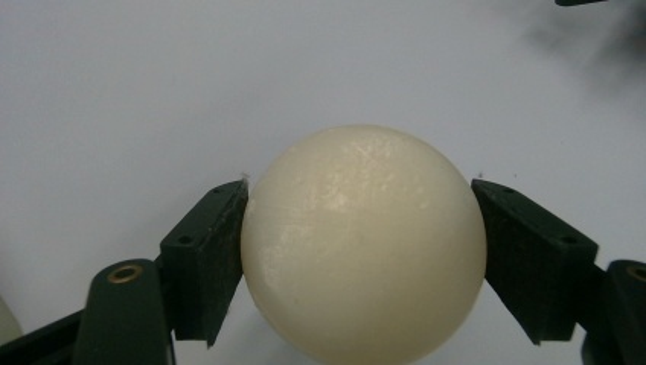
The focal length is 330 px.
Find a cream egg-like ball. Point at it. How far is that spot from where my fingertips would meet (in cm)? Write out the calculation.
Where the fingertips would meet: pixel (351, 204), depth ≈ 11.4 cm
Cream egg-like ball: pixel (364, 244), depth ≈ 7.5 cm
Ahead = object depth - fingertip depth = 7.5 - 11.4 = -3.9 cm
Right of the fingertips ≈ 0.0 cm
Down from the fingertips ≈ 0.7 cm
Total distance = sqrt(ahead^2 + right^2 + down^2) = sqrt((-3.9)^2 + 0.0^2 + 0.7^2) = 4.0 cm
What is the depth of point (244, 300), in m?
0.160
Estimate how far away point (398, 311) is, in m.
0.074
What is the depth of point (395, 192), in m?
0.078
